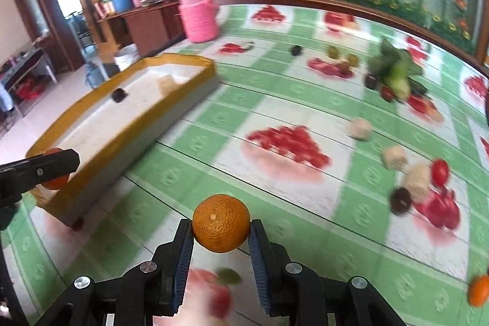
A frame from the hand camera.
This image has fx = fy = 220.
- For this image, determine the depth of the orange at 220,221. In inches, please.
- 4.2 inches
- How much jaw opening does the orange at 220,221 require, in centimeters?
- 2.9 centimeters
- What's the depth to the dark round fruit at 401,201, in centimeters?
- 15.0 centimeters
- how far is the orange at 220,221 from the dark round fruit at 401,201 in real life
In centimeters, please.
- 17.2 centimeters
